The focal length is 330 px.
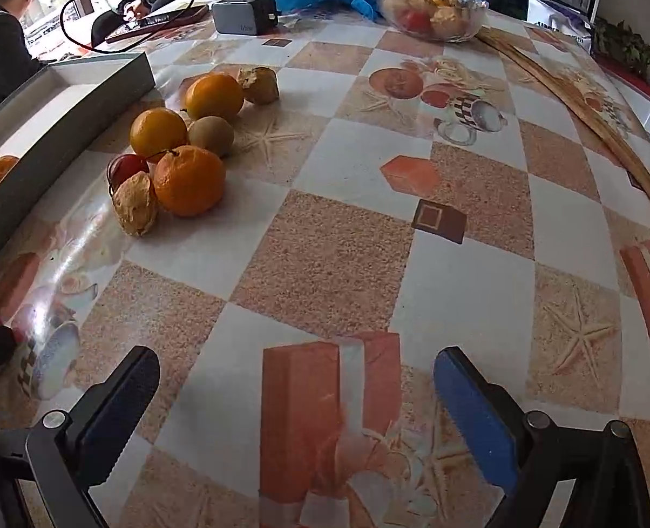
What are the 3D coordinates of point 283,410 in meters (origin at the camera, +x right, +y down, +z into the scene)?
(-0.014, 0.052, 0.109)

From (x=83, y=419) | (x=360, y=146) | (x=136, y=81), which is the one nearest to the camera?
(x=83, y=419)

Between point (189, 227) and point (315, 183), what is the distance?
2.62 inches

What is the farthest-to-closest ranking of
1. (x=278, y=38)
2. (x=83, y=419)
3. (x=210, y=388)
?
(x=278, y=38)
(x=210, y=388)
(x=83, y=419)

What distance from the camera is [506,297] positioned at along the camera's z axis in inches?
5.13

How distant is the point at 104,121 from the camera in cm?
20.1

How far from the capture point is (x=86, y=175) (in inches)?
7.02

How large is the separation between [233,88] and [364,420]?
190 millimetres

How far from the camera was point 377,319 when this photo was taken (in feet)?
0.417

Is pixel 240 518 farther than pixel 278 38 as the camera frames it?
No

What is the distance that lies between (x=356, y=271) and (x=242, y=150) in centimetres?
10.0

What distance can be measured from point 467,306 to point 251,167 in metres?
0.128

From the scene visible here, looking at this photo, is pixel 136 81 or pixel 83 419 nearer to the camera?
pixel 83 419

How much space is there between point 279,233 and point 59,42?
7.302ft

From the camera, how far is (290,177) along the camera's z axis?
0.546 feet

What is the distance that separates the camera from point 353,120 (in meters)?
0.193

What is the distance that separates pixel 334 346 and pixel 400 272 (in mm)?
42

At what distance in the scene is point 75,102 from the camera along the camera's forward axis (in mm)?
239

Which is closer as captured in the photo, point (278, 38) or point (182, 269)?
point (182, 269)

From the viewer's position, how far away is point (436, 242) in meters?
0.145

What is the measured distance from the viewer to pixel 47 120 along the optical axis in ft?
0.746

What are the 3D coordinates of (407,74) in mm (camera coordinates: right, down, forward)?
(69, -149, 229)

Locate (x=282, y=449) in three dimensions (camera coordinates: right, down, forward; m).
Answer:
(-0.013, 0.064, 0.102)
